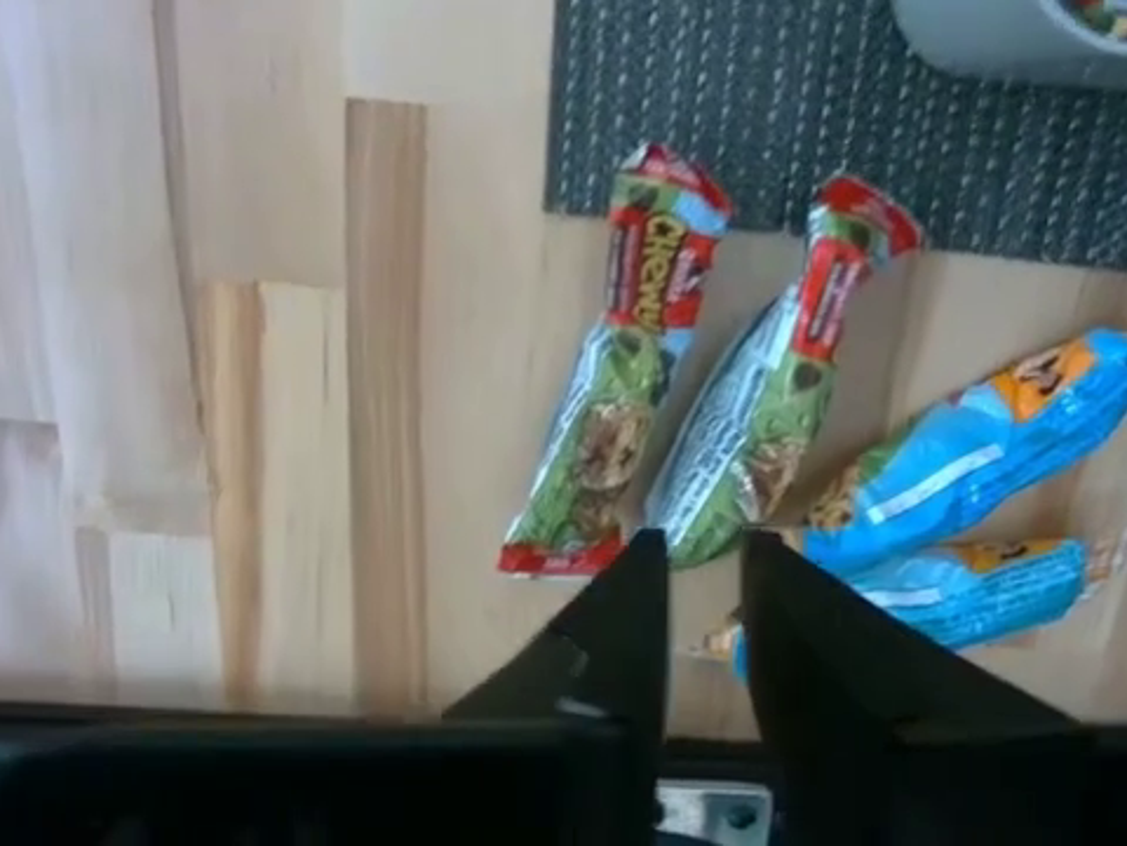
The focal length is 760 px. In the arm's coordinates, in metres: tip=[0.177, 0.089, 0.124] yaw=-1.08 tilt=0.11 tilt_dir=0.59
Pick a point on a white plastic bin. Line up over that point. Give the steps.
White plastic bin: pixel (1008, 38)
Where the gripper would land: (675, 395)
Error right in the image: about 0.065 m
Error up in the image: about 0.085 m
Image right, in the arm's axes = (cos(yaw), sin(yaw)) = (cos(-1.08), sin(-1.08)) = (0.471, -0.882)
Image up, in the arm's axes = (-sin(yaw), cos(yaw)) = (0.882, 0.471)
Move = error right * image right + error up * image up = 0.065 * (0.471, -0.882) + 0.085 * (0.882, 0.471) = (0.106, -0.017) m
Target = tip + move = (0.177, 0.089) + (0.106, -0.017) = (0.283, 0.072) m
Length of the move = sqrt(0.106^2 + (-0.017)^2) = 0.107 m
Lined up to begin with (within 0.02 m)? 0.107 >= 0.02, so no
